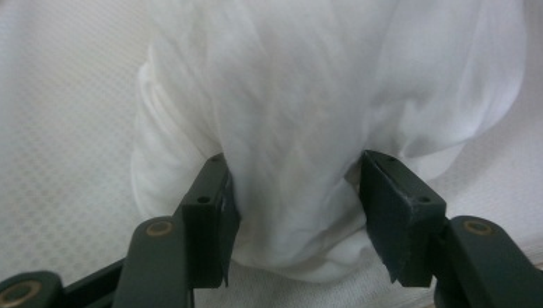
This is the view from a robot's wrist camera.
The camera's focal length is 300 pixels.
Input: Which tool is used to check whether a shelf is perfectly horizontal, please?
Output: A spirit level
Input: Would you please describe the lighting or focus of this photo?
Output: The photo is softly lit and slightly blurry.
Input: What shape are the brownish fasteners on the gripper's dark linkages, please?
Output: Round
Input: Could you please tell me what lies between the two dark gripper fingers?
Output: Bunched white fabric
Input: How far off is the spot at x=405, y=198 from whoever took this picture in centimeters? Digits only.
Output: 7.2
Input: Estimate how far from the lens the bunched white cloth at x=304, y=94 is. Report lengths in centimeters. Digits only.
Output: 8.4
